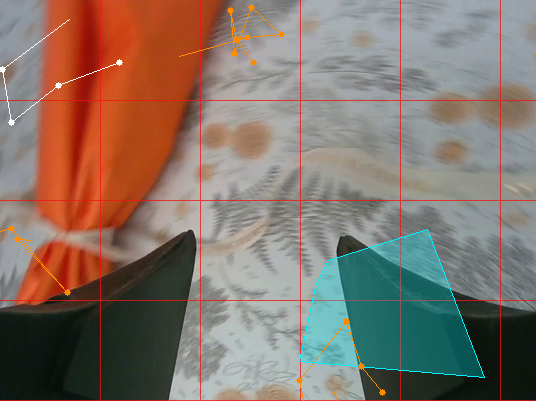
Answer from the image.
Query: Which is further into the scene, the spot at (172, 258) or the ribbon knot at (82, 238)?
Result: The ribbon knot at (82, 238)
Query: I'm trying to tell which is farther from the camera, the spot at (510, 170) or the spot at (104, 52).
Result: The spot at (104, 52)
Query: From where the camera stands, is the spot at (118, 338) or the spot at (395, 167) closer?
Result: The spot at (118, 338)
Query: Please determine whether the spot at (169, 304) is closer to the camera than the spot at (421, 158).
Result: Yes
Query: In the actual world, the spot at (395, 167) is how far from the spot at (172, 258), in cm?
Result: 21.8 centimeters
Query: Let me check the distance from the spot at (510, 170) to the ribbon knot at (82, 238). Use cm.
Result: 36.6 centimeters
